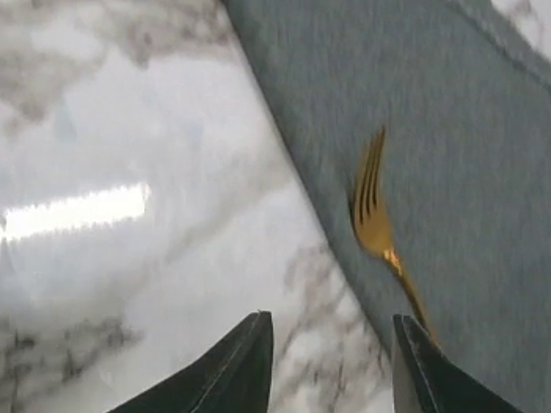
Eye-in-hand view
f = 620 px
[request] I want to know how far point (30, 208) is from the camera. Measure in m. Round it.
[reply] about 0.21 m
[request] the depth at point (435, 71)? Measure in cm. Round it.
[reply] about 37 cm
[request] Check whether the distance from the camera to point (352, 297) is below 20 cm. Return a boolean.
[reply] false
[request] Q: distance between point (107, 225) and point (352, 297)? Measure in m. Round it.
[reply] about 0.13 m
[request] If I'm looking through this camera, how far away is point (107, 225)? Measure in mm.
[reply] about 224 mm
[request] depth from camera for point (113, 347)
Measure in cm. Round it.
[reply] about 22 cm
